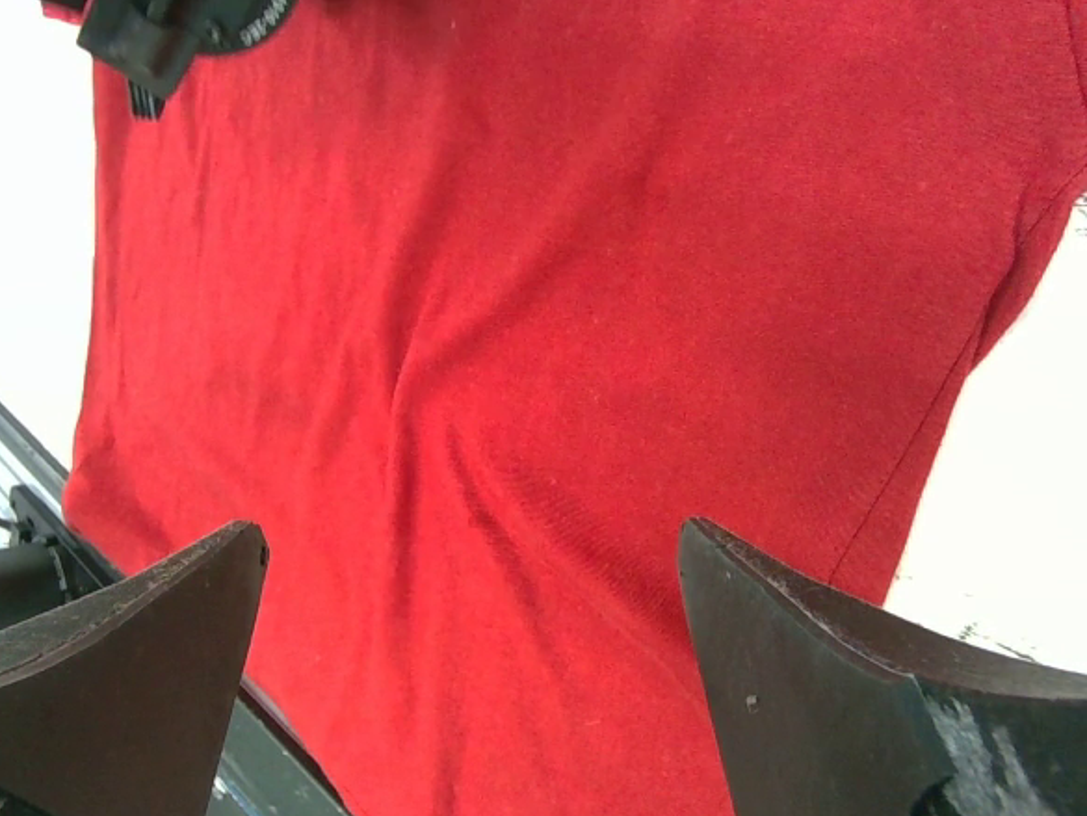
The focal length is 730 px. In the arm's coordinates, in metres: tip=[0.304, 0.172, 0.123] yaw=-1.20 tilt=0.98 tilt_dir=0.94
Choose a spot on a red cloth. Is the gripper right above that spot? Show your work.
Red cloth: at (489, 285)
Where the gripper would land: (682, 474)
Gap right in the picture ≈ -0.074 m
Gap up in the picture ≈ 0.063 m
Picture right, in the arm's axes = (cos(yaw), sin(yaw)) = (cos(-1.20), sin(-1.20)) = (0.362, -0.932)
Picture up, in the arm's axes = (-sin(yaw), cos(yaw)) = (0.932, 0.362)
Move = gap right * picture right + gap up * picture up = -0.074 * (0.362, -0.932) + 0.063 * (0.932, 0.362) = (0.032, 0.092) m
Target = tip + move = (0.304, 0.172) + (0.032, 0.092) = (0.336, 0.264) m
Length of the move = sqrt(0.032^2 + 0.092^2) = 0.097 m
Lined up (within 0.02 m)? 0.097 >= 0.02, so no
